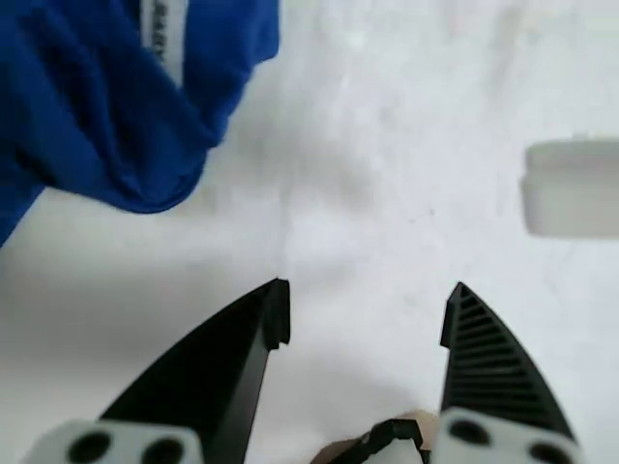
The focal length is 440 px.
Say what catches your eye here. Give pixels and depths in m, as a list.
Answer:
- blue shirt (107, 107): 0.095 m

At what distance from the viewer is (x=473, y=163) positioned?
136 mm

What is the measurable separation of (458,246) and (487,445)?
0.292 ft

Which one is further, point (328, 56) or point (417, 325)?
point (417, 325)

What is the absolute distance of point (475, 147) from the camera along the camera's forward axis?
0.134 metres

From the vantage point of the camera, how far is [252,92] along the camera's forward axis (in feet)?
0.397

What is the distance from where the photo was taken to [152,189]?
0.330 feet

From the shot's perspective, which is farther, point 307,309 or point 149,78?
point 307,309

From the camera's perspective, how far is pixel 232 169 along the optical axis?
13.3cm

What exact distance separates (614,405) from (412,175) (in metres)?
0.164

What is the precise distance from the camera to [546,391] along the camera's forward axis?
0.280 feet

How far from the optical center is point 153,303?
15.8 cm

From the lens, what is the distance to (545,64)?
122 millimetres

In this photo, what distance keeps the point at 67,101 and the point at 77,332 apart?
4.07 inches

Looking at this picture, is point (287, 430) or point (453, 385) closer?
point (453, 385)

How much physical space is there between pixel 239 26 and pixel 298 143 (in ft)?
0.127

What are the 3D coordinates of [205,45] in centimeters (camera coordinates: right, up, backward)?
(-2.4, 4.3, -10.1)

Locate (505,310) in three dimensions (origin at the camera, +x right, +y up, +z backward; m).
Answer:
(0.076, -0.030, -0.170)
